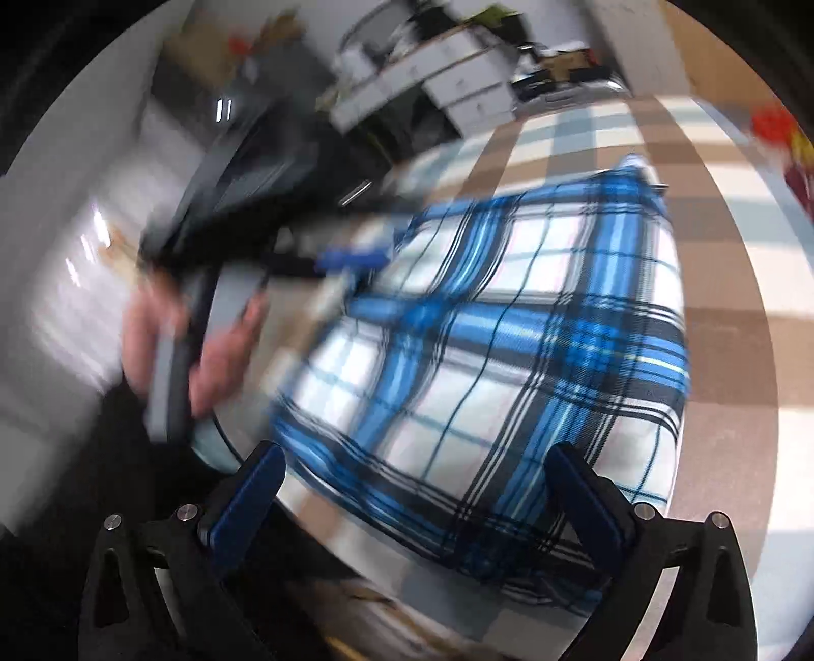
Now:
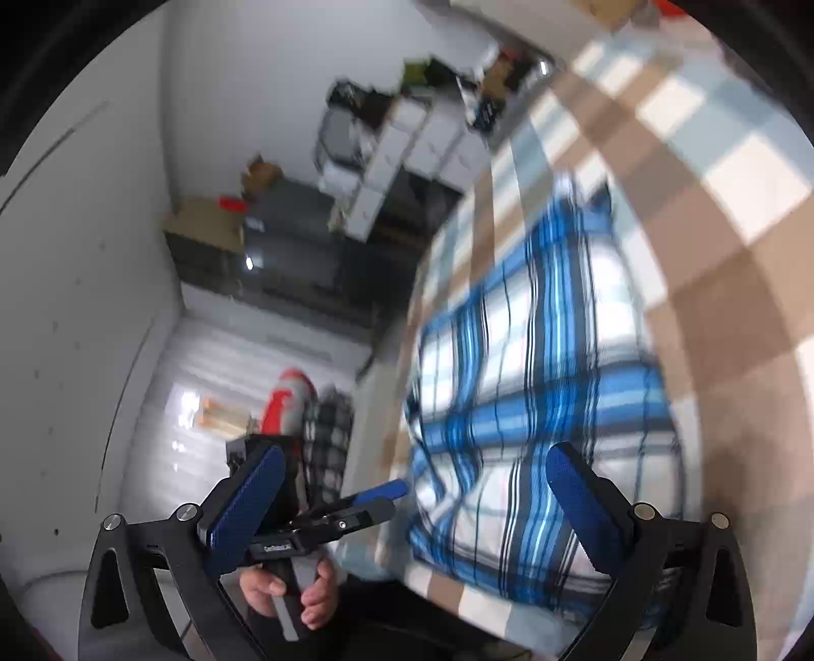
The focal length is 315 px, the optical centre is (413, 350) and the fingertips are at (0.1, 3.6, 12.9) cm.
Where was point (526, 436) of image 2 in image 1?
[534, 353]
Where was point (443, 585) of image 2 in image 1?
[320, 507]
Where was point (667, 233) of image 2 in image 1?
[694, 261]
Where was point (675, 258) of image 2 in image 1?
[697, 283]
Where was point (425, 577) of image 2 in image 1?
[296, 493]
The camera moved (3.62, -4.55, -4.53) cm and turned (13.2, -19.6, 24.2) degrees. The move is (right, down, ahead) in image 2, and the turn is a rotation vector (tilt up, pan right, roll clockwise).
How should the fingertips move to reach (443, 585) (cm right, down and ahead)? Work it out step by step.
In image 1: (320, 507)
Lens distortion: too large to triangulate
Depth ≈ 24.6 cm
Right of the camera ≈ 2.9 cm
Down from the camera ≈ 23.1 cm
From the fingertips = (right, down, depth) - fingertips = (2.9, 23.1, 24.6) - (0.1, 3.6, 12.9) = (2.8, 19.5, 11.7) cm
Is that point where the fingertips would close? no
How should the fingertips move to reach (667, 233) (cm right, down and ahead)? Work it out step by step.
In image 1: (694, 261)
Lens distortion: too large to triangulate
Depth ≈ 14.0 cm
Right of the camera ≈ 16.0 cm
Down from the camera ≈ -7.4 cm
From the fingertips = (right, down, depth) - fingertips = (16.0, -7.4, 14.0) - (0.1, 3.6, 12.9) = (15.9, -11.0, 1.1) cm
Is that point where the fingertips would close? no
